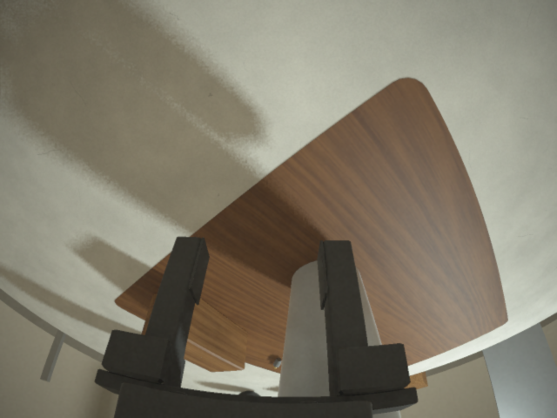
Q1. Between the block seen at (211, 340) and the spot at (420, 212), which is further from where the shot was taken?
A1. the block seen at (211, 340)

Q2. What depth would a depth sensor at the camera report for the spot at (509, 379)? No need to be exact. Say it as you would aloud.
A2. one hundred centimetres

Q3. Estimate the extra distance from the camera to the spot at (97, 306) compared with the spot at (486, 24). No need to be exact. Say it as you would aloud.
A3. seventeen centimetres

Q4. Depth-wise, which is further back, the spot at (497, 279) or the spot at (369, 16)?
A4. the spot at (497, 279)

Q5. Tell me how far into the scene the spot at (422, 104) sits, measured from the camera. No need to be exact. Say it as you would aloud.
A5. eleven centimetres

Q6. How far do you reckon the spot at (420, 212) is from the block seen at (211, 340)? No need to be exact. Say it as you would aloud.
A6. eighteen centimetres

